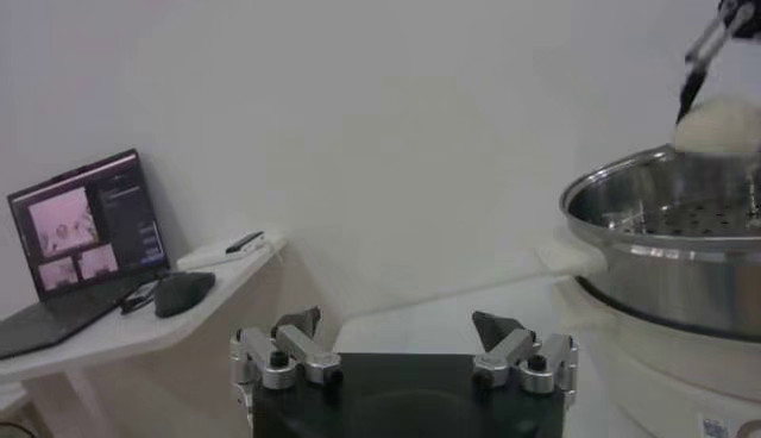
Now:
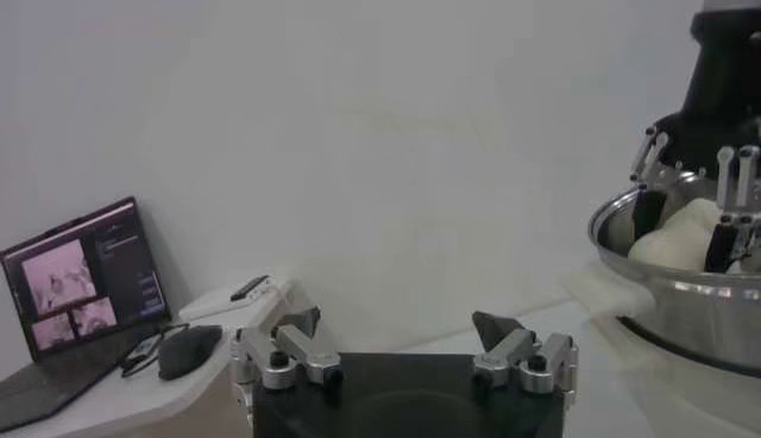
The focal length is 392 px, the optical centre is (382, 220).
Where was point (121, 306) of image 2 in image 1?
[123, 253]
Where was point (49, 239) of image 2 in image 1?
[54, 186]
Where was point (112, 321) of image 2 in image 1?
[114, 267]
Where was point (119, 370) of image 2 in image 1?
[119, 309]
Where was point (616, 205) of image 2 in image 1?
[591, 179]
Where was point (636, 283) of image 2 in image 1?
[593, 247]
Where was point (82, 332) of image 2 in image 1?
[86, 276]
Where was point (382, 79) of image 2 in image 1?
[382, 44]
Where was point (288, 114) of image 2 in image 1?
[288, 75]
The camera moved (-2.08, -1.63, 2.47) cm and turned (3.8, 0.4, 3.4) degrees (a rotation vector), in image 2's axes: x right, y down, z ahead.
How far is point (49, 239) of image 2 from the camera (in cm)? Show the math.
In image 1: (54, 186)
Lens distortion: small
Without the rotation = (54, 186) rotated by (-3.8, -0.4, -3.4) degrees = (49, 232)
Shift in y = 232 - 239 = -7 px, too small to triangulate
Estimated depth ≈ 79.1 cm
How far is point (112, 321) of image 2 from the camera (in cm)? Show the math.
In image 1: (114, 267)
Lens distortion: small
Without the rotation = (114, 267) rotated by (-3.8, -0.4, -3.4) degrees = (111, 310)
Shift in y = 310 - 321 = -11 px
Pixels from centre = 310 - 220 = 90 px
Depth = (focal length × move down - pixels from centre × move ahead) / shift = (392 × (-1.63) - 90 × 2.47) / (-11) = (-638.96 - 222.3) / (-11) = -861.26 / (-11) = 78.3 cm
